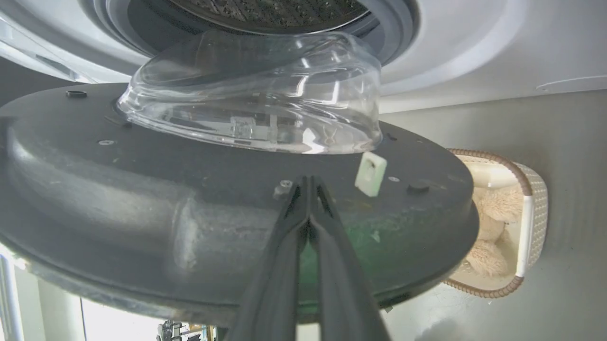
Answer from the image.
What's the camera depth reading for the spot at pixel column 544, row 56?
22.1 centimeters
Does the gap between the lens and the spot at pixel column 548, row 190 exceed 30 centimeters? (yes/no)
Yes
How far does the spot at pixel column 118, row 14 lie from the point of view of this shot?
21.7 centimeters
